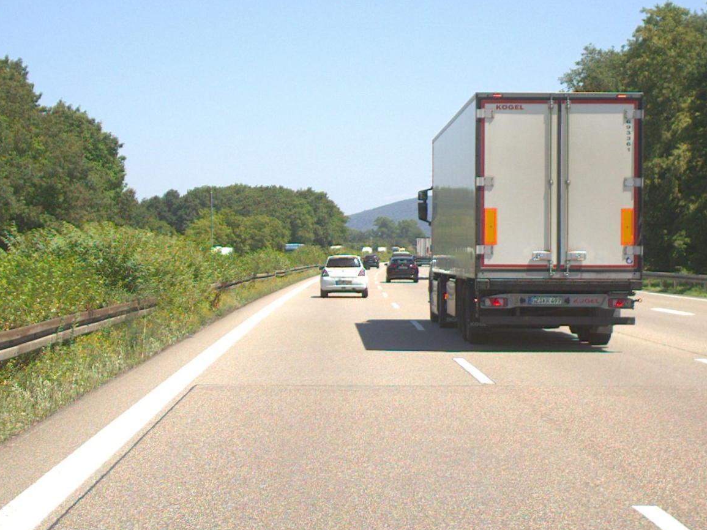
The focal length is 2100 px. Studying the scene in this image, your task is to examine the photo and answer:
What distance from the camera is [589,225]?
3135cm

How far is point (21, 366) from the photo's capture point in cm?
2189

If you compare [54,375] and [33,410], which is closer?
[33,410]

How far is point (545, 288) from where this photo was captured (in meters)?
31.5

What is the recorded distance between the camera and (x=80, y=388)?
21438mm

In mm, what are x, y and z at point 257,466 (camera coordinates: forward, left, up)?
(14843, 682, -1417)

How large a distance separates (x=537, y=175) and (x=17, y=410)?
1482cm

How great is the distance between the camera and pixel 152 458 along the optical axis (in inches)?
607

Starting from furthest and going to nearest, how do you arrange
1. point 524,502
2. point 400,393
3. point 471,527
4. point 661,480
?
1. point 400,393
2. point 661,480
3. point 524,502
4. point 471,527

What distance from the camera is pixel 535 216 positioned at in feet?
103

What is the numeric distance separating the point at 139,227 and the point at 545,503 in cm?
2420

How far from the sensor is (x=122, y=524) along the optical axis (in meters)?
11.7

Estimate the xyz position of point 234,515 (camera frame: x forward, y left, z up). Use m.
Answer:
(12.18, 0.69, -1.44)

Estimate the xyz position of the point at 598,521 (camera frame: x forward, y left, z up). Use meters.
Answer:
(11.99, -1.40, -1.45)

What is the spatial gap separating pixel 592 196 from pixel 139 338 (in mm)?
7176

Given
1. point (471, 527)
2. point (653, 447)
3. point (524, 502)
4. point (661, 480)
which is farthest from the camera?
point (653, 447)

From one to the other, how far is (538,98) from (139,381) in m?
9.56

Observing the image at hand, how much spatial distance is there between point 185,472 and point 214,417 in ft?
15.6

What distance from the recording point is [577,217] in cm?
3144

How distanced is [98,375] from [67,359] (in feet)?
2.76

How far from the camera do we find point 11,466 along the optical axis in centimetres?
1476

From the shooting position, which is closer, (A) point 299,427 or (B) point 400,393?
(A) point 299,427

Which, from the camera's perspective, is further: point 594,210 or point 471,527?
point 594,210
